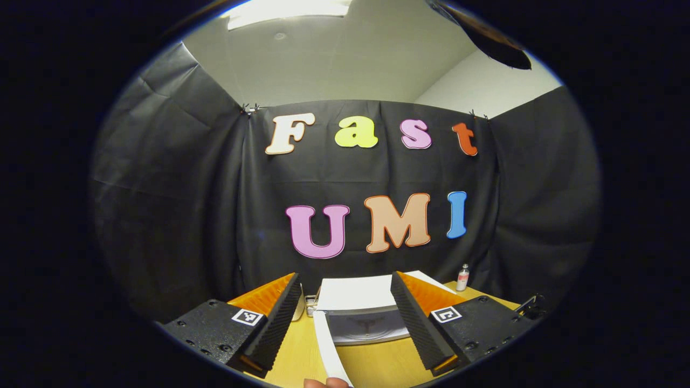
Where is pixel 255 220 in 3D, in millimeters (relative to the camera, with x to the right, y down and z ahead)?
(-448, 136, 784)

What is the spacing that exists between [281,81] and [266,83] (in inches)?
7.37

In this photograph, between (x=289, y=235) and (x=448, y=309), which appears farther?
(x=289, y=235)

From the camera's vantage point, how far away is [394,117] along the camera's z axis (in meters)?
0.902

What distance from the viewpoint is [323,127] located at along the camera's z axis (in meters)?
0.882

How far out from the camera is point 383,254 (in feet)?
2.507

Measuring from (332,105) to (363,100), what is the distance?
8.11 inches

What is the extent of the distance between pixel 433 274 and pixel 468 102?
1.818m

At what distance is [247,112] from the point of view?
0.876m

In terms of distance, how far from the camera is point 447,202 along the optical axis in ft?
2.645

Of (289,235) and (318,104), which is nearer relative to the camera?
(289,235)

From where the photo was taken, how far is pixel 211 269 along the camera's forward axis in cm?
53.4

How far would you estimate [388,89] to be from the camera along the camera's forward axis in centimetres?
172.4

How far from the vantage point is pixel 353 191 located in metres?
0.808

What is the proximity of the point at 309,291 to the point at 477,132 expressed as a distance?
1541 millimetres

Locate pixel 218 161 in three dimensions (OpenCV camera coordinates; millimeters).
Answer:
(-615, -198, 663)

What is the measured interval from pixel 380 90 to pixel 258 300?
2.364m

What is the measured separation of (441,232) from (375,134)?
0.690 m

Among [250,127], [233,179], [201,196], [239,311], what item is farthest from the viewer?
[250,127]

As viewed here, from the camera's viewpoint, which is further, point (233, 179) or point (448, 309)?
point (233, 179)

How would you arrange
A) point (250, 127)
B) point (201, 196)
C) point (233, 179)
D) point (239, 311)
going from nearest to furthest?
point (239, 311) < point (201, 196) < point (233, 179) < point (250, 127)

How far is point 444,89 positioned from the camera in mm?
1419

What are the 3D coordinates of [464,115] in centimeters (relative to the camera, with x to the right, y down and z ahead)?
(89.3, -68.6, 90.3)
